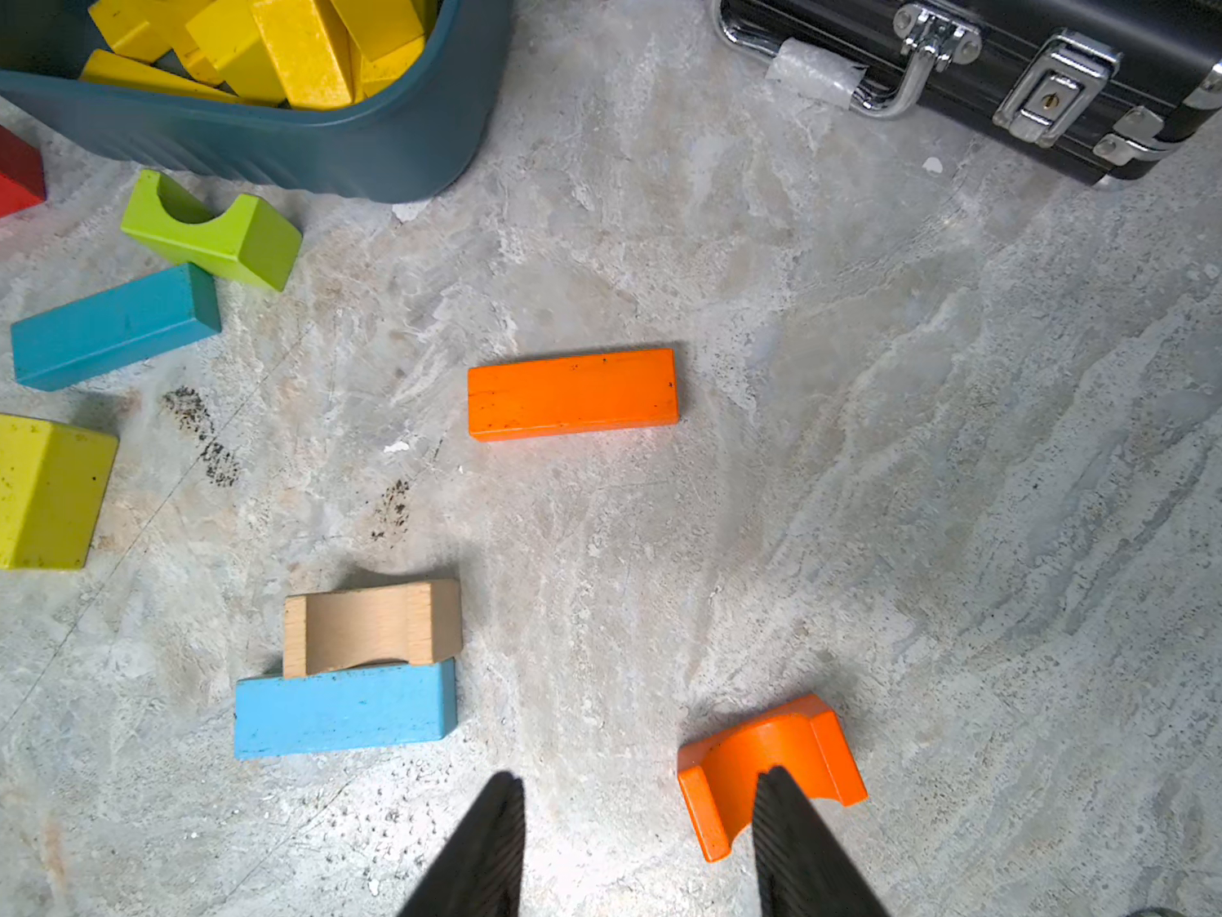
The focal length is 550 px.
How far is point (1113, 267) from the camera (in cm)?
24.5
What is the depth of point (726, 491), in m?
0.24
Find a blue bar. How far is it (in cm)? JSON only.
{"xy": [146, 318], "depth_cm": 25.2}
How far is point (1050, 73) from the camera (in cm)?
21.0
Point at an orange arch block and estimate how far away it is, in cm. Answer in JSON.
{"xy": [793, 736], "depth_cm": 20.6}
